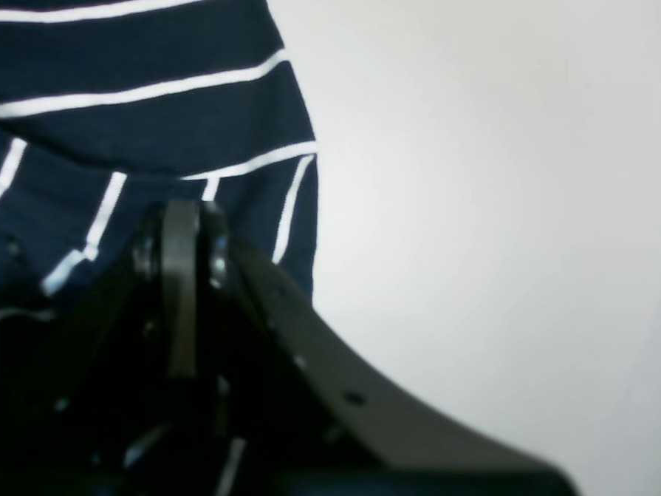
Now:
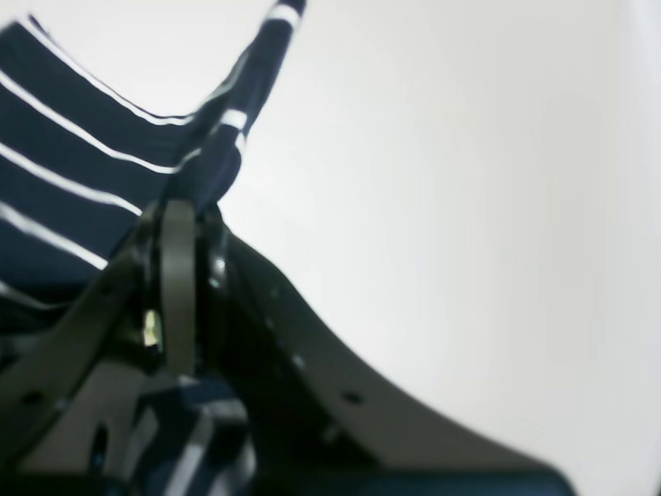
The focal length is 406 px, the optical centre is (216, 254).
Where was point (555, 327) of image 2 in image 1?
out of view
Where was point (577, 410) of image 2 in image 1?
out of view
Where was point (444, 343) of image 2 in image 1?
out of view
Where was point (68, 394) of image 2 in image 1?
on the gripper
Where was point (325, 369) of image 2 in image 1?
on the gripper
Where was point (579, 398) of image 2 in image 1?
out of view
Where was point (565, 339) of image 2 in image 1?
out of view
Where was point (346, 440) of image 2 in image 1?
on the gripper
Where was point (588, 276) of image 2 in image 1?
out of view
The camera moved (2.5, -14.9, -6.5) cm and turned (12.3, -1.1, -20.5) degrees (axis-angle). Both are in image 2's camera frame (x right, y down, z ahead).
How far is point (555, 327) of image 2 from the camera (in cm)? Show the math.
In image 1: out of view, so can't triangulate
Estimated depth ~ 25.2 cm
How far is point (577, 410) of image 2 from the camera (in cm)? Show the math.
In image 1: out of view, so can't triangulate
Estimated depth ~ 25.3 cm
